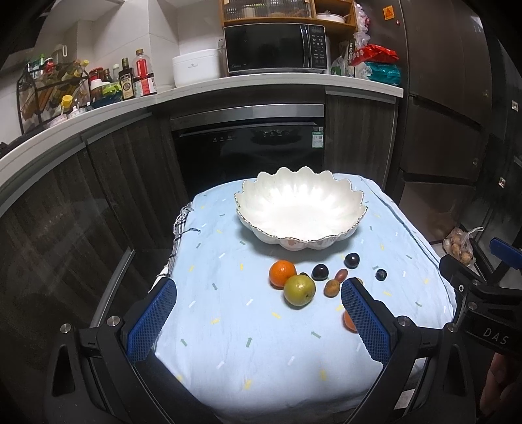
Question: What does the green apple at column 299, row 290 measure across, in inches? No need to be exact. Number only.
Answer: 2

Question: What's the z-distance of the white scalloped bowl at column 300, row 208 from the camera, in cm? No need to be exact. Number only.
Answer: 48

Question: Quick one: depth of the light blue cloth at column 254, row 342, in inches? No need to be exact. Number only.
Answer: 10

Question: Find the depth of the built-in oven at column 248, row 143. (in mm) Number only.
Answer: 713

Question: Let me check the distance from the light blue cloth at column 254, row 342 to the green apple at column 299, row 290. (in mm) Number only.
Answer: 98

